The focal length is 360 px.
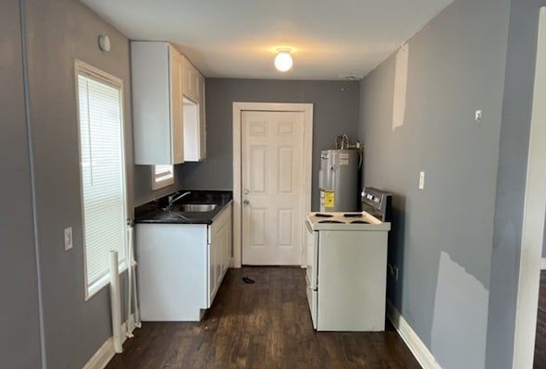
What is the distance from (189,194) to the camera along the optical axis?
180 inches

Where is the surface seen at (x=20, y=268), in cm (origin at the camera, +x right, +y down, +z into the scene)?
(-115, 38, 169)

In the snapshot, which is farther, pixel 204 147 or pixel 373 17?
pixel 204 147

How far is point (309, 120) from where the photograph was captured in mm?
4625

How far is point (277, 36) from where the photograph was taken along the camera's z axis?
2.83 metres

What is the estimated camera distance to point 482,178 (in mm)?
1819

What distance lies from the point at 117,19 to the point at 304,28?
131cm

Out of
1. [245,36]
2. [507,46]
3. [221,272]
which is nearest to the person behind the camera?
[507,46]

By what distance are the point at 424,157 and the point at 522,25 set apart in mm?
1058

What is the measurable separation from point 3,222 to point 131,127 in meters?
1.66

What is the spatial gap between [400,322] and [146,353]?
2.01 metres

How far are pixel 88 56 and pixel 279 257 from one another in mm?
3265

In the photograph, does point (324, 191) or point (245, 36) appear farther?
point (324, 191)

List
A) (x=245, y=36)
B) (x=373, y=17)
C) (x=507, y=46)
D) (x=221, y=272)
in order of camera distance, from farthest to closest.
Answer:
(x=221, y=272), (x=245, y=36), (x=373, y=17), (x=507, y=46)

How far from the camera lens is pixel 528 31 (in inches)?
64.4

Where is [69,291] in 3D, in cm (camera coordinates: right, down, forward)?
(-116, 61, 211)

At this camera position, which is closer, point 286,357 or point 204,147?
point 286,357

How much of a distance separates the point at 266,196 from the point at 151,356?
2482 mm

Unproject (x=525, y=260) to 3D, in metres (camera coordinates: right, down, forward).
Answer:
(1.21, 0.37, 1.72)

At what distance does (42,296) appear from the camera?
184 cm

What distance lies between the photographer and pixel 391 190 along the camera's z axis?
10.8 ft

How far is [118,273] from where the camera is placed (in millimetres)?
2736

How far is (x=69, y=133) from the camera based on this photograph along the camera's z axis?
2.13 metres
